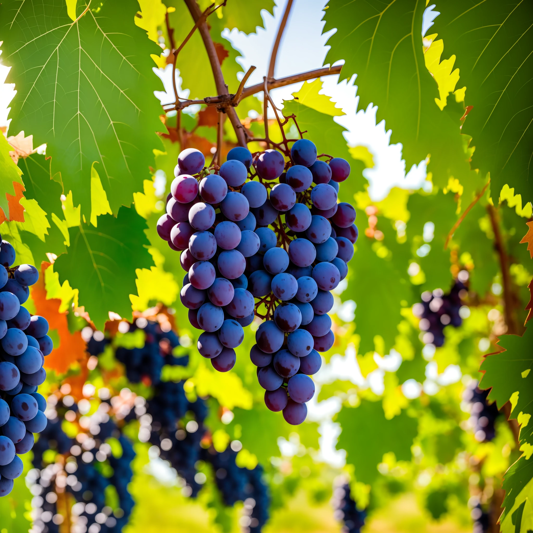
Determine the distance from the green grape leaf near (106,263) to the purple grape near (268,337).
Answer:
19.2 centimetres.
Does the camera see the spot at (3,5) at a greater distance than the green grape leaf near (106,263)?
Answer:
No.
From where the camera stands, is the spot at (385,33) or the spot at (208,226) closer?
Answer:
The spot at (208,226).
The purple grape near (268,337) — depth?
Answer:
43.9 centimetres.
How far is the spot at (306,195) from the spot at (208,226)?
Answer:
8.4 centimetres.
